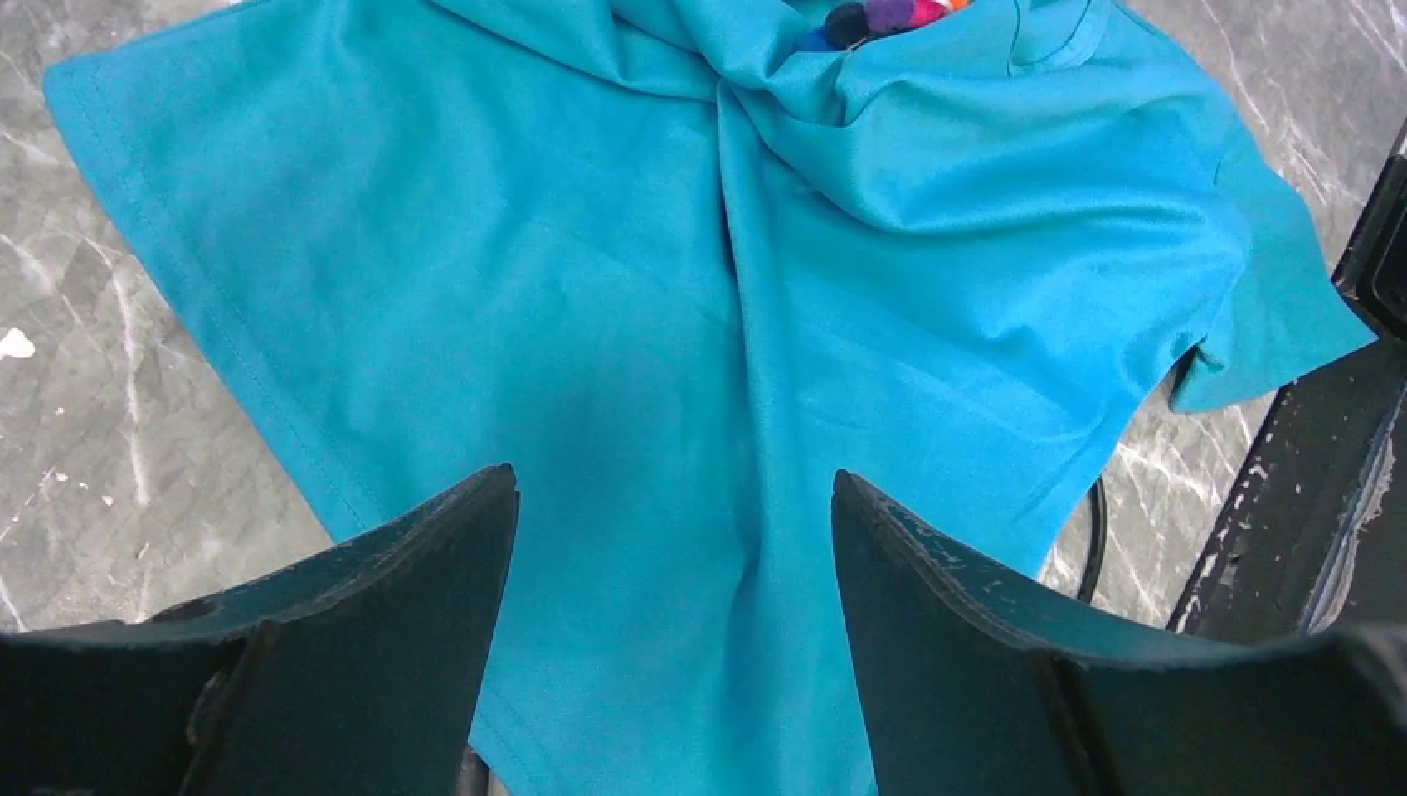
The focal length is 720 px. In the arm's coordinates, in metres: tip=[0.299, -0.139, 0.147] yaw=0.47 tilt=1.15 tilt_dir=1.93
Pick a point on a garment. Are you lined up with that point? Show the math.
Garment: at (637, 252)
Spot straight below the gripper: (608, 526)
Error right in the picture ≈ 0.007 m
Error up in the picture ≈ 0.110 m
Picture right, in the arm's axes = (cos(yaw), sin(yaw)) = (cos(0.47), sin(0.47)) = (0.892, 0.453)
Picture up, in the arm's axes = (-sin(yaw), cos(yaw)) = (-0.453, 0.892)
Move = error right * picture right + error up * picture up = 0.007 * (0.892, 0.453) + 0.110 * (-0.453, 0.892) = (-0.044, 0.101) m
Target = tip + move = (0.299, -0.139) + (-0.044, 0.101) = (0.255, -0.038) m
Distance to move = sqrt((-0.044)^2 + 0.101^2) = 0.110 m
Lined up (within 0.02 m)? 0.110 >= 0.02, so no
